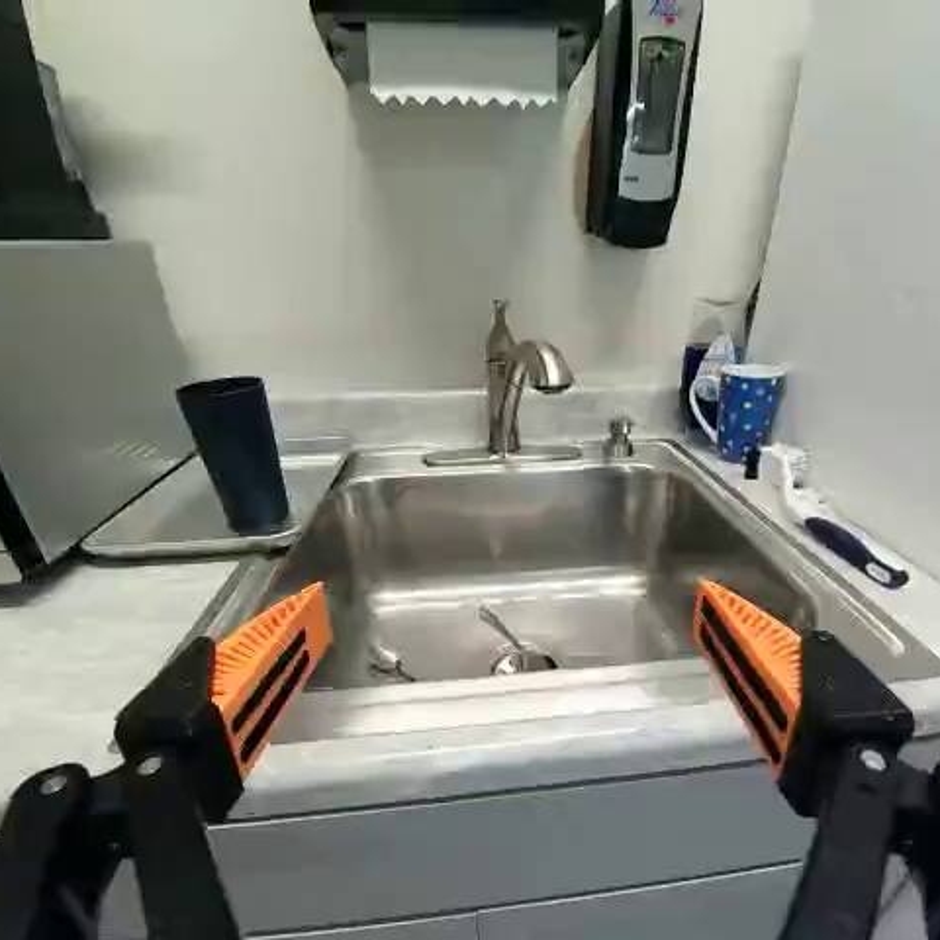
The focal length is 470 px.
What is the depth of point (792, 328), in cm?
67.0
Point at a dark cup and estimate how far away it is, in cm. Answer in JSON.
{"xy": [226, 412], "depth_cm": 49.6}
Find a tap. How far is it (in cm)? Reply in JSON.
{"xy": [535, 363], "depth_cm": 52.6}
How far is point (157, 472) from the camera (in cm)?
62.5
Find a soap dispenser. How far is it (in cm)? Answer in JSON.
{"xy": [496, 380], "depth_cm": 70.1}
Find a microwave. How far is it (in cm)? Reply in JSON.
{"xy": [26, 367], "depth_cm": 42.5}
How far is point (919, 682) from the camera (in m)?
0.35
